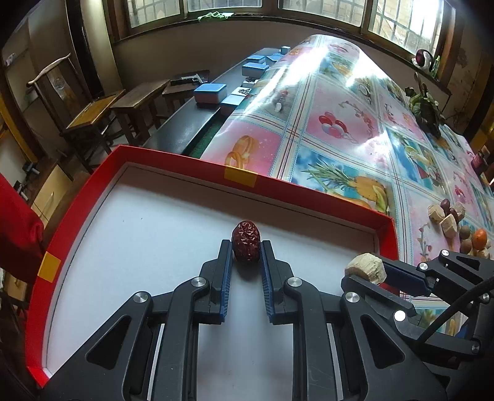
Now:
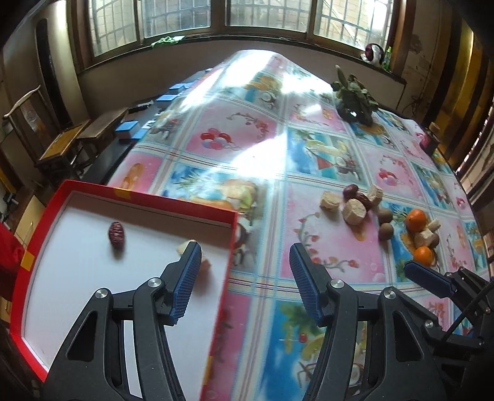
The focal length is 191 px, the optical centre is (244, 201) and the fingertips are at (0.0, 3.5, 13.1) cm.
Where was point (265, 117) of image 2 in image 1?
[368, 111]
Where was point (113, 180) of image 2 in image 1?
[212, 154]
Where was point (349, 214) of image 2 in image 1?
[448, 228]
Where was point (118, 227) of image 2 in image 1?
[255, 230]
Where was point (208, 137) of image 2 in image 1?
[326, 122]
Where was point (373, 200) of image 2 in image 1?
[459, 216]
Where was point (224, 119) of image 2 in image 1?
[337, 105]
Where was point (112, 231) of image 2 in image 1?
[243, 236]
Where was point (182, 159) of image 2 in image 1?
[305, 142]
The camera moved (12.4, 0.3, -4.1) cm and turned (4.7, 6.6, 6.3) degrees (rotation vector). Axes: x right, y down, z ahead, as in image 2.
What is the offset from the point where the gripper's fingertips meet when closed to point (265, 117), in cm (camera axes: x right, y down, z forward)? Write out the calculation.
Same point in image 1: (368, 111)
Lens distortion: too large to triangulate
Estimated depth ≈ 32.0 cm
Right of the camera ≈ 3.8 cm
Down from the camera ≈ -15.3 cm
Offset = (right, down, depth) - fingertips = (3.8, -15.3, 32.0) - (0.0, 3.5, 13.1) = (3.8, -18.8, 18.9) cm
Between the fingers? no
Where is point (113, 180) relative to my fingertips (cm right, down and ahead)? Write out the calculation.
Same point in image 1: (212, 154)
Lens distortion: too large to triangulate
Estimated depth ≈ 21.8 cm
Right of the camera ≈ -18.2 cm
Down from the camera ≈ -2.9 cm
Offset = (right, down, depth) - fingertips = (-18.2, -2.9, 21.8) - (0.0, 3.5, 13.1) = (-18.2, -6.4, 8.7) cm
Between the fingers? no
